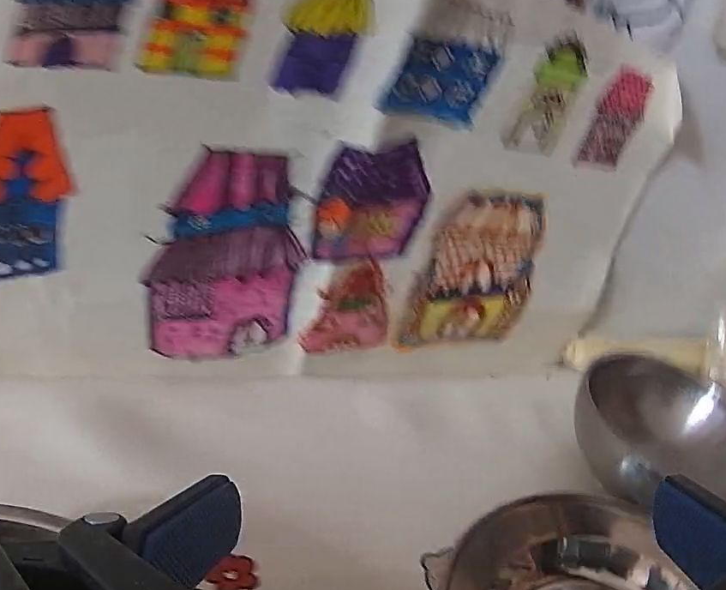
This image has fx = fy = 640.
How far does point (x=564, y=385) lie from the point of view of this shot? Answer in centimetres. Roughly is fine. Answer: 40
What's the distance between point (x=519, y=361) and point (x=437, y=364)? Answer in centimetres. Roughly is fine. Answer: 6
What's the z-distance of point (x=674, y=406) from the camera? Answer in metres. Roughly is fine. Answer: 0.35
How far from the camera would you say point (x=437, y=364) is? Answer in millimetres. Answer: 384
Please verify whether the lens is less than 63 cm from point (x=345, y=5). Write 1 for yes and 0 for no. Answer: 1
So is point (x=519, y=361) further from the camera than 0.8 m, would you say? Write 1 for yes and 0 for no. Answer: 0
